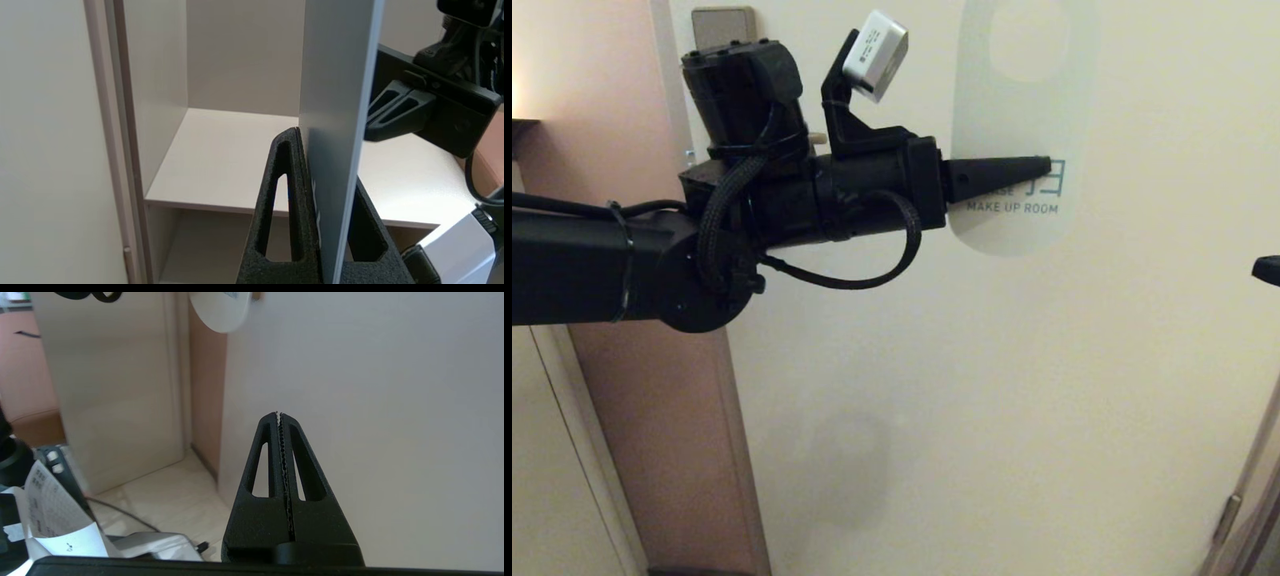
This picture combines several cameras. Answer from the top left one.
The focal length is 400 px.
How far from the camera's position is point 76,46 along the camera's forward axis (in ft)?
2.08

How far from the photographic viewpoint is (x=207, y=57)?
49.18 inches

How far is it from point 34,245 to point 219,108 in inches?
33.20

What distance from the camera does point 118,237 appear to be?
0.88 metres

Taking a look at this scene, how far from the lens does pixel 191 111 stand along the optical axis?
4.306ft

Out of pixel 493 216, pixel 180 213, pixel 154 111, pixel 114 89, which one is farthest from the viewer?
pixel 180 213

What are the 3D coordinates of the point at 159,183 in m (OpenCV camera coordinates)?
(-0.227, 0.104, 0.989)

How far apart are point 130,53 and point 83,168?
0.762ft

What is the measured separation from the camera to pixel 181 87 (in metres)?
1.21

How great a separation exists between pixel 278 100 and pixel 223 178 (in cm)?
39.8

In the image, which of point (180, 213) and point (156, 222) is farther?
point (180, 213)

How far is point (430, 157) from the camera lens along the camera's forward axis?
1191 millimetres

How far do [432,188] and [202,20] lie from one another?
81.4 cm

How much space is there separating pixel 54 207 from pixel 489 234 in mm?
603

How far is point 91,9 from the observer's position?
2.150 ft

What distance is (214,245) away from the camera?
1309 mm

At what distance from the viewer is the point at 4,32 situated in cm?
47.3

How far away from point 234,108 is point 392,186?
1.851 feet

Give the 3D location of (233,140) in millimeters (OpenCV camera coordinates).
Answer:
(-56, -2, 1185)

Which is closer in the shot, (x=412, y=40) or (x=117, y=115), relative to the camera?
(x=117, y=115)

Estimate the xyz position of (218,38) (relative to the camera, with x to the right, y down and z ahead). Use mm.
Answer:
(-100, -312, 1216)

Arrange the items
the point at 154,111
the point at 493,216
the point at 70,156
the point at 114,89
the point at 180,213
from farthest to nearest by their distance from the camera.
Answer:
the point at 180,213, the point at 154,111, the point at 114,89, the point at 70,156, the point at 493,216

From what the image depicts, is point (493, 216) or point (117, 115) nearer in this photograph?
point (493, 216)
